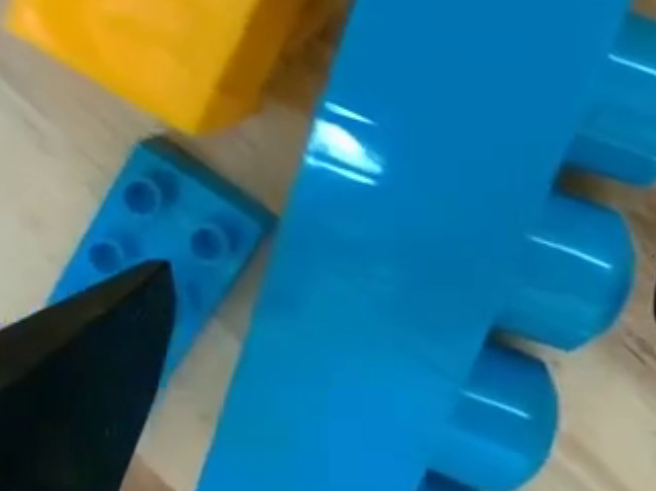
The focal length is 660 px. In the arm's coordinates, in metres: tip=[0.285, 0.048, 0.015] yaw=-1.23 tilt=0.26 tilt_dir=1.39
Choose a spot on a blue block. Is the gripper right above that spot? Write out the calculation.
Blue block: at (413, 270)
Going straight down, the gripper lands at: (426, 288)
Offset right in the picture ≈ -0.002 m
Offset up in the picture ≈ 0.004 m
Picture right, in the arm's axes = (cos(yaw), sin(yaw)) = (cos(-1.23), sin(-1.23)) = (0.334, -0.942)
Picture up, in the arm's axes = (-sin(yaw), cos(yaw)) = (0.942, 0.334)
Move = offset right × picture right + offset up × picture up = -0.002 × (0.334, -0.942) + 0.004 × (0.942, 0.334) = (0.003, 0.003) m
Goal = tip + move = (0.285, 0.048) + (0.003, 0.003) = (0.288, 0.051) m
Length of the move = √(0.003² + 0.003²) = 0.004 m
Lined up (within 0.02 m)? 0.004 < 0.02, so yes
